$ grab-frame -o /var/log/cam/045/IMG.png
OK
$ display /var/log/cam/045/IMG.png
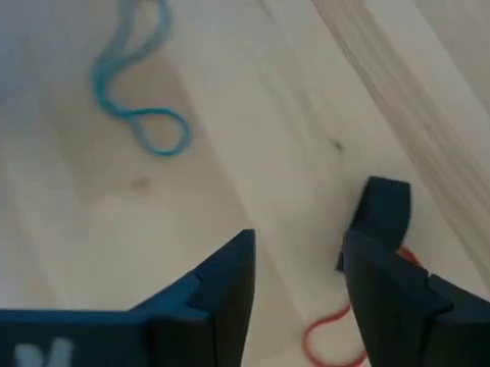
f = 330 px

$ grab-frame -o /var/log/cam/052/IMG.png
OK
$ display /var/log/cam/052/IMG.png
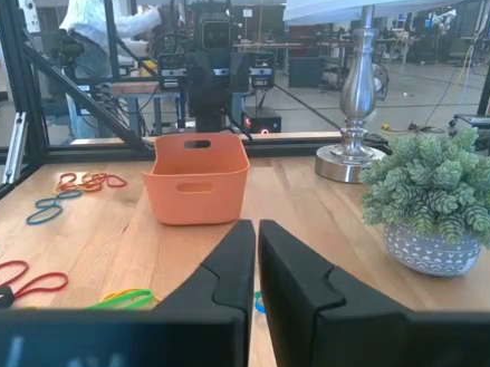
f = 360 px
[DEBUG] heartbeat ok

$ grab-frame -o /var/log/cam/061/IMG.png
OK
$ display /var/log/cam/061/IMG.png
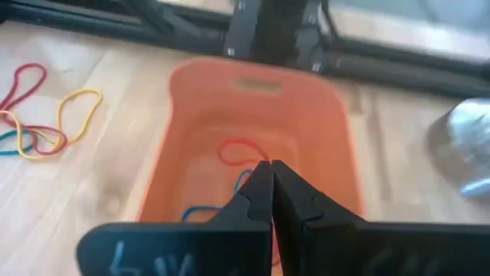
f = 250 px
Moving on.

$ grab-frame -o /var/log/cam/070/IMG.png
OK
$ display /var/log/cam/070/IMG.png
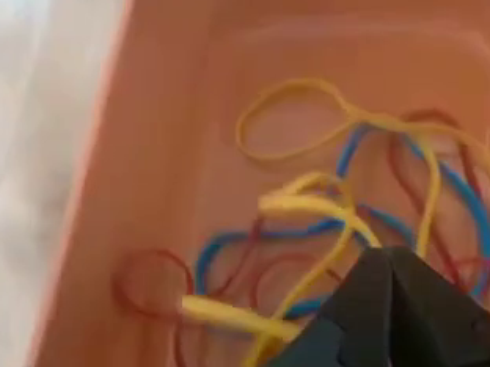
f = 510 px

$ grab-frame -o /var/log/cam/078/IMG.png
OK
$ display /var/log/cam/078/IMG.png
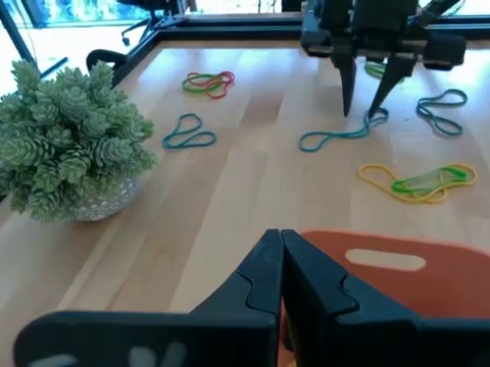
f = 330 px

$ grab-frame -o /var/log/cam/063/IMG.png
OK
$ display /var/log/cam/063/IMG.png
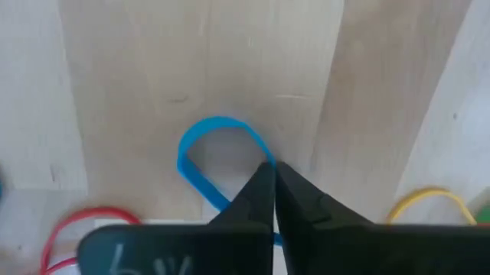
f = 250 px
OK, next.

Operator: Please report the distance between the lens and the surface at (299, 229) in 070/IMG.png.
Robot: about 17.4 cm
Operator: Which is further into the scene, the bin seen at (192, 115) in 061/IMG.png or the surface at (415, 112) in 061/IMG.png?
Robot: the surface at (415, 112) in 061/IMG.png
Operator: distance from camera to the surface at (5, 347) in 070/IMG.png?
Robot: about 18.1 cm
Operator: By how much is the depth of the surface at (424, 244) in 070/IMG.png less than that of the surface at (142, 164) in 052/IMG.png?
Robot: 56.2 cm
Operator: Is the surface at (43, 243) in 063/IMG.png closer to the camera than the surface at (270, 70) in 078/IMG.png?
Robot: yep
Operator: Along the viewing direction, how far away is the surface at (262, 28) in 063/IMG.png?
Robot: about 8.4 cm
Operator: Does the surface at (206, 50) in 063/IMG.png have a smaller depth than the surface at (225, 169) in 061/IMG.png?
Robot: yep
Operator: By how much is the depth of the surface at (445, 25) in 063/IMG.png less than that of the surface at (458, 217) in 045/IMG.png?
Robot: 6.6 cm
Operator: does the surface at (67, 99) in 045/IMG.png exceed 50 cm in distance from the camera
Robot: nope
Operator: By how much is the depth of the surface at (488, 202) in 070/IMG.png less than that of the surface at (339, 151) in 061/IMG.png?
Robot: 3.1 cm
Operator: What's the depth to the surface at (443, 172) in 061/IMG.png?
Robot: about 27.1 cm
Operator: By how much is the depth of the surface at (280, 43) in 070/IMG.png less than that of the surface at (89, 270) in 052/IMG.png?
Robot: 18.8 cm
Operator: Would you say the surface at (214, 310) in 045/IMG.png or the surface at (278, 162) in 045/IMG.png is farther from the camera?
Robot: the surface at (278, 162) in 045/IMG.png
